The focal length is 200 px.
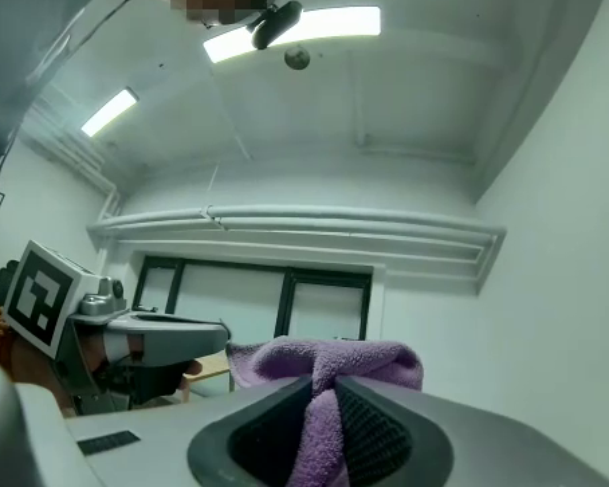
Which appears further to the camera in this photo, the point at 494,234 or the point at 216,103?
the point at 216,103

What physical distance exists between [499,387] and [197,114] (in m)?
4.011

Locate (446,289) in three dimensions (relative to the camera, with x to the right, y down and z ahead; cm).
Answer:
(133.0, 39.8, 160.8)

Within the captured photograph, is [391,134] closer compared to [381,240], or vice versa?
[381,240]

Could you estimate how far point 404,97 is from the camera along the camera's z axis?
67.31 inches

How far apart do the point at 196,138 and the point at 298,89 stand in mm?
1551

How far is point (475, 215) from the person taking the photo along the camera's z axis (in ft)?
5.494

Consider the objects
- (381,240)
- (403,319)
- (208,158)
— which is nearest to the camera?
(403,319)

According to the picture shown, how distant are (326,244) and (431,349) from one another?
1.408 meters

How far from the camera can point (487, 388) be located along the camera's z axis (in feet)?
3.189

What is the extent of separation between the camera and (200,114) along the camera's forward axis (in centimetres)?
222.8

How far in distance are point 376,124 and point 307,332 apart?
2.415 meters

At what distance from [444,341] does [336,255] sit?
1.319 meters

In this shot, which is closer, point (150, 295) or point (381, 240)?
point (381, 240)

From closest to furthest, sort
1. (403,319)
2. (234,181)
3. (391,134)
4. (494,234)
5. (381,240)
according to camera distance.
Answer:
1. (494,234)
2. (403,319)
3. (381,240)
4. (391,134)
5. (234,181)

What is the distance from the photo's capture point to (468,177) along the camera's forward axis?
1.861 meters

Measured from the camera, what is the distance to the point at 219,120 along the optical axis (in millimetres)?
2281

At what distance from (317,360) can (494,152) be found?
2.452 m

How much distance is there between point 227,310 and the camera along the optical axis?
2.357 metres

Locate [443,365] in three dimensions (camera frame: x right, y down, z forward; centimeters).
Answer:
(122.3, 105.1, 134.0)

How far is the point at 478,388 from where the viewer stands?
1089 mm

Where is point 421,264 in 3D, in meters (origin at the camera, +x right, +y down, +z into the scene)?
(1.127, 0.183, 1.757)

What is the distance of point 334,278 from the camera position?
2.149 meters
